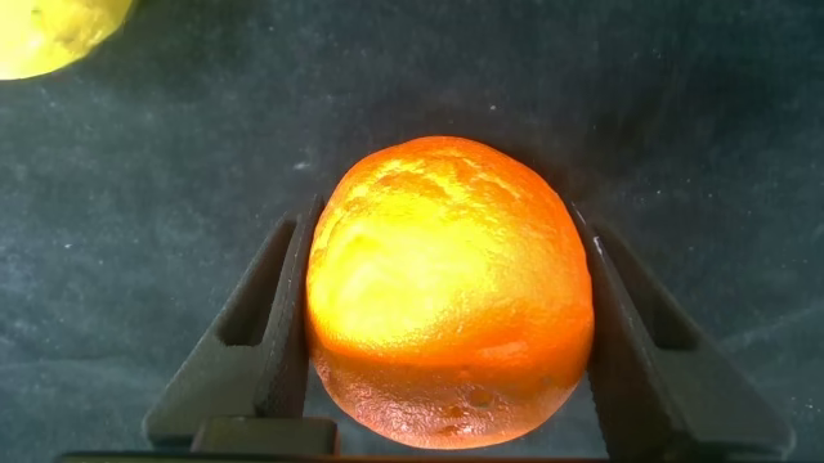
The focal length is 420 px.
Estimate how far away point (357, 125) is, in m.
0.120
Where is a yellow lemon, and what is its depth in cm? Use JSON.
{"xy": [53, 30], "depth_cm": 7.8}
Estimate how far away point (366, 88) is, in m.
0.114
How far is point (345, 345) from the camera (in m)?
0.087
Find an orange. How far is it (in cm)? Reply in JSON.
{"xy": [451, 287], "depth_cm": 8.1}
